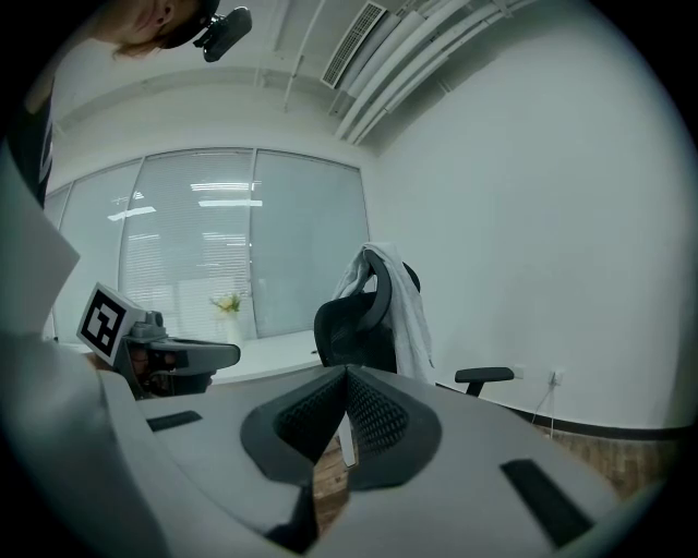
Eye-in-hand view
How far away from the viewer does the garment at column 404, row 300 sit in centimeters?
31.4 centimetres
From this vantage point, how far off is the surface at column 335, row 148 in centimeters?
157.6 centimetres
Is it the surface at column 500, row 298 or the surface at column 214, row 287 that's farther from the camera?
the surface at column 214, row 287
